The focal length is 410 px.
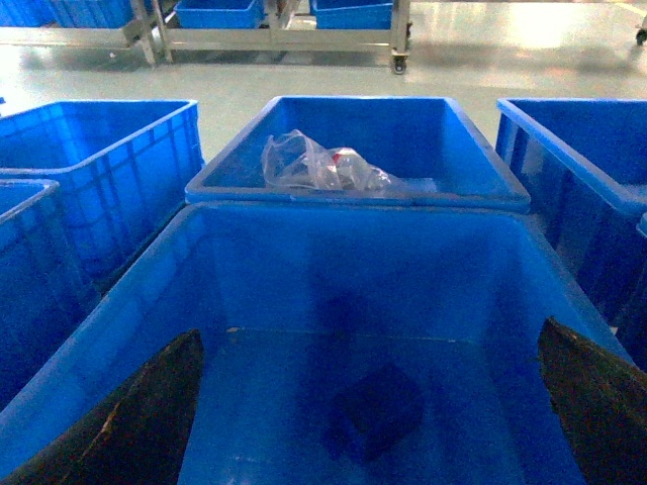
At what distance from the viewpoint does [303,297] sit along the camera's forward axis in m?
0.444

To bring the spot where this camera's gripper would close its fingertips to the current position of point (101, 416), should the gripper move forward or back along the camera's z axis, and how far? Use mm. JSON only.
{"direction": "back", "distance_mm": 29}

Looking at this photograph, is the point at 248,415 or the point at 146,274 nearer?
the point at 146,274

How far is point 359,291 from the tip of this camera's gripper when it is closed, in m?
0.334

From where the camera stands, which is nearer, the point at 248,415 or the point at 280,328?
the point at 248,415

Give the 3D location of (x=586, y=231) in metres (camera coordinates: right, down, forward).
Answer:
(0.286, -0.024, 0.457)

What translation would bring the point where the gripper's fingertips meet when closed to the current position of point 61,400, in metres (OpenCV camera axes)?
(-0.159, 0.059, 0.125)

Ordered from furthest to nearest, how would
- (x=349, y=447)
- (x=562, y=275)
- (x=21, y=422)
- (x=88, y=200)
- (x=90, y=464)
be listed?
(x=88, y=200)
(x=349, y=447)
(x=562, y=275)
(x=21, y=422)
(x=90, y=464)

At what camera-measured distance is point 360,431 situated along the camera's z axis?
0.325 metres

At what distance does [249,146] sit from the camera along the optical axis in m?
0.602

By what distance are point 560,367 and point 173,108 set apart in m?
0.886

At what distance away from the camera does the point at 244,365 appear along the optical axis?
430 mm

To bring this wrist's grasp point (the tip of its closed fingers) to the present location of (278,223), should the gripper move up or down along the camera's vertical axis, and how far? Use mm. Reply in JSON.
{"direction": "up", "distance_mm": 51}

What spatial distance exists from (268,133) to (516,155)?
423 mm

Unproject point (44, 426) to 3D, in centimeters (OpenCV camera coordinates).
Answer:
(-15.2, 9.2, 21.4)

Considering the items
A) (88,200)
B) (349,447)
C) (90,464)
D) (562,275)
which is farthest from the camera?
(88,200)

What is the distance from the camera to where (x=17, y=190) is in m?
0.449

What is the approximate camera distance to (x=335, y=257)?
16.35 inches

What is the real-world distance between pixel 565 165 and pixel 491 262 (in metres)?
0.212

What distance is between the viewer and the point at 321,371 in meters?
0.421

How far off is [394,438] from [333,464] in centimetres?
5.7

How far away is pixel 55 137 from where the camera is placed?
2.744 feet

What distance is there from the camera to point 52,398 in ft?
0.716

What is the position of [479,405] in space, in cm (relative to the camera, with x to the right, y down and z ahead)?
(13.7, 14.2, 37.8)

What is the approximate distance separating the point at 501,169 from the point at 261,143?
0.371 metres

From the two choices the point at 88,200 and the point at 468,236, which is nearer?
the point at 468,236

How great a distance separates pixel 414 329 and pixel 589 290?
0.196 meters
